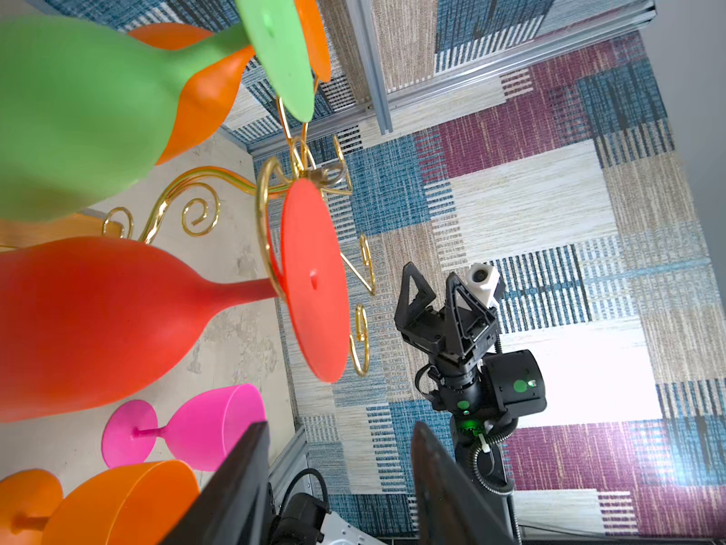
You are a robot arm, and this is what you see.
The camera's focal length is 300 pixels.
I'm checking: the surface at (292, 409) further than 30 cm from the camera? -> Yes
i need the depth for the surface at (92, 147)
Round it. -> Roughly 13 cm
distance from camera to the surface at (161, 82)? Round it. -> Roughly 13 cm
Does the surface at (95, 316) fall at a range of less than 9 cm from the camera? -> No
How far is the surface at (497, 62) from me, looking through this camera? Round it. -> Roughly 72 cm
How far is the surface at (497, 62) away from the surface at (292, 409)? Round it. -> Roughly 95 cm
